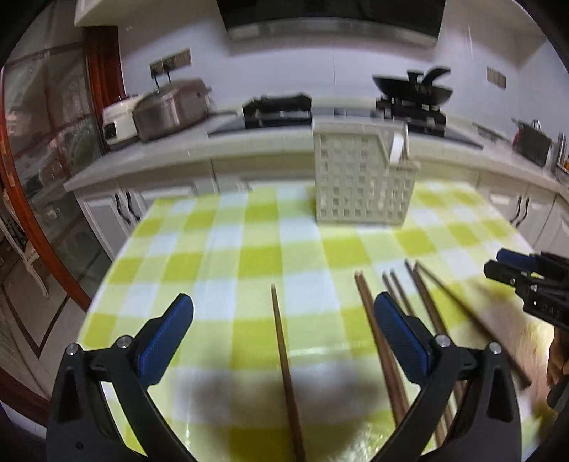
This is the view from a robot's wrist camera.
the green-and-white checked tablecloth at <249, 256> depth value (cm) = 29
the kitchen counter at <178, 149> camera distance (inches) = 19
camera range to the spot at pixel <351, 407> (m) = 0.14
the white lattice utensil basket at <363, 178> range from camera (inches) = 11
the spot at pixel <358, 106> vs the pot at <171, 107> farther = spot at pixel <358, 106>
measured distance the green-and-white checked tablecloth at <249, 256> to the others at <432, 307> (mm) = 242
